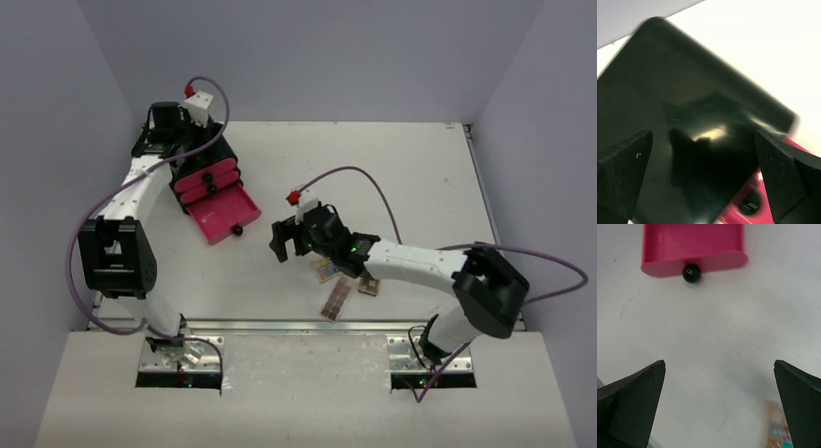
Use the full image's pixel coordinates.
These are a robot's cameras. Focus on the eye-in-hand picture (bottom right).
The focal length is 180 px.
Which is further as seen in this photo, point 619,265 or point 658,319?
point 619,265

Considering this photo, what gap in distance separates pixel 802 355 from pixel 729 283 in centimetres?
15.7

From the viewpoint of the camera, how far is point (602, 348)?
345 mm

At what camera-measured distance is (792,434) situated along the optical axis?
0.11m

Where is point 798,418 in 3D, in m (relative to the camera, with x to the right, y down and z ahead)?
(0.051, 0.047, 0.101)

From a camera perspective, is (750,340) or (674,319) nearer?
(750,340)

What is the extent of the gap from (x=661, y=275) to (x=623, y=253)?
0.11 meters

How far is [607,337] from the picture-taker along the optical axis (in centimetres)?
34.6

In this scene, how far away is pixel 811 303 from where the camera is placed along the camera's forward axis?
10.02 inches

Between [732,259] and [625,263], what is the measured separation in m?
0.22

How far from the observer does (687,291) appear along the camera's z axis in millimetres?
317

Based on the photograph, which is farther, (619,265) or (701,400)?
(619,265)

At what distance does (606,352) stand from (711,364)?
19.8 centimetres

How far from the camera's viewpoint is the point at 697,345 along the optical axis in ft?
0.96

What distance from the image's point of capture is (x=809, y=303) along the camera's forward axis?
25.6 cm

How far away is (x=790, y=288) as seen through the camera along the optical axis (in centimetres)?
26.7

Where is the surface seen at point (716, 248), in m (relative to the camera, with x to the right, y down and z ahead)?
(0.013, -0.151, 0.315)
